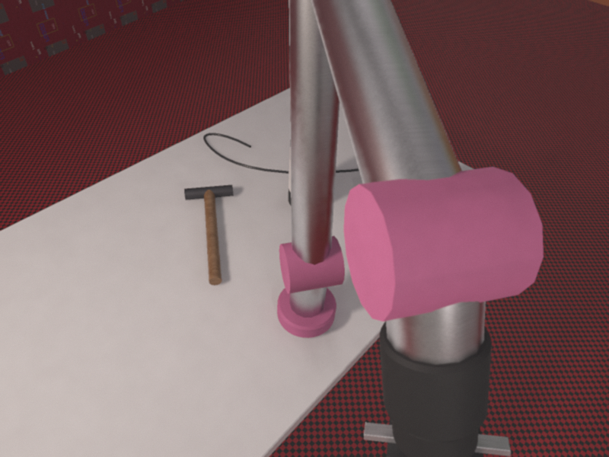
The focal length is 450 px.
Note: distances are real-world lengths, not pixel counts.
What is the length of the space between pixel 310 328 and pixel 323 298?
0.057m

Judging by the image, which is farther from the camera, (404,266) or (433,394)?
(433,394)

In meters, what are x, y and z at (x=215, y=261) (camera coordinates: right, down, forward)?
(-0.176, 0.066, 0.895)

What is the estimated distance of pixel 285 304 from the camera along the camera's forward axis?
2.699 ft

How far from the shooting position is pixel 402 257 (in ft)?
0.768

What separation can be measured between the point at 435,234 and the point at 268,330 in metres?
0.627

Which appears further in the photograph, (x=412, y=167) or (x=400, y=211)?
(x=412, y=167)

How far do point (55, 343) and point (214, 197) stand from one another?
16.93 inches

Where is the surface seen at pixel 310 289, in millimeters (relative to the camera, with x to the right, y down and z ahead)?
(9, 99, 731)

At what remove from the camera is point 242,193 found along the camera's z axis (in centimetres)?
107.4

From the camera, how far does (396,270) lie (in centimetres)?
23.4

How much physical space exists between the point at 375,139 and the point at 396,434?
218mm

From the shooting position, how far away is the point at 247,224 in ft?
3.295

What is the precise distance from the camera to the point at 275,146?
3.962 feet

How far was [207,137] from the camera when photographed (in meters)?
1.220

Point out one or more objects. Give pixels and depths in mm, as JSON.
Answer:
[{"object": "hammer", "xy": [211, 225], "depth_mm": 962}]

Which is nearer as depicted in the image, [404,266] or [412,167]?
[404,266]

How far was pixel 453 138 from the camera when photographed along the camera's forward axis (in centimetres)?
257.5
